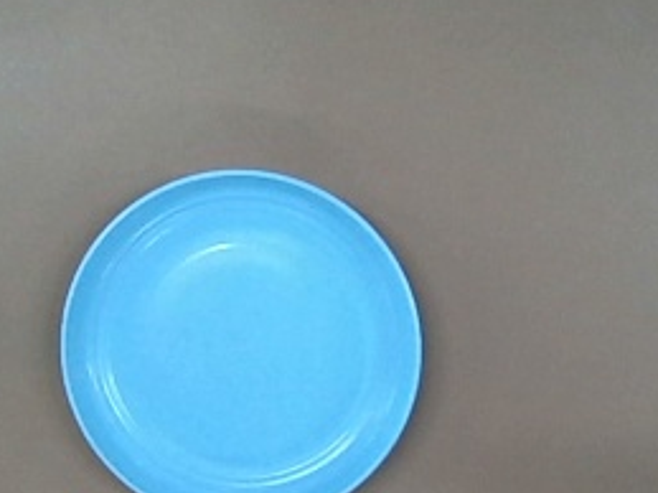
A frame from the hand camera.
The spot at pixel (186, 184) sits 54 centimetres from the camera.
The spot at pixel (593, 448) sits 56 centimetres from the camera.
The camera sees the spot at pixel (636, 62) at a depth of 55 centimetres.
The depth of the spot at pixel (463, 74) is 56 centimetres.
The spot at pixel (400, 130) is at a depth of 56 centimetres.
